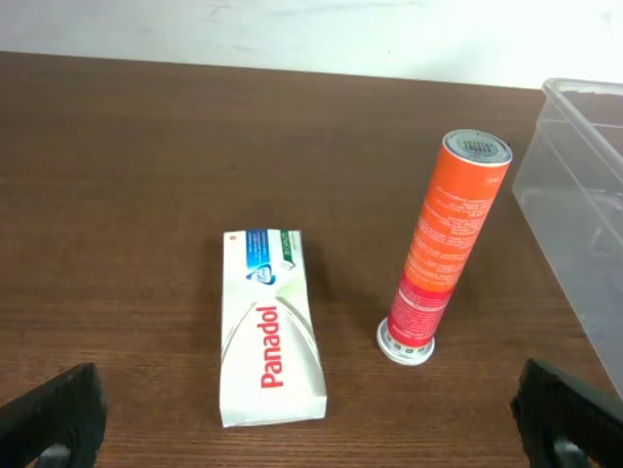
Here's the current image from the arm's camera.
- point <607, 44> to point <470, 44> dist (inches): 7.1
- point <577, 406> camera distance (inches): 3.0
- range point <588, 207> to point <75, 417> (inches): 12.3
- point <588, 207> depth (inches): 11.2
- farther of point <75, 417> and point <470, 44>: point <470, 44>
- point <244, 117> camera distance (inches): 18.1
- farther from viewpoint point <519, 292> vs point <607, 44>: point <607, 44>
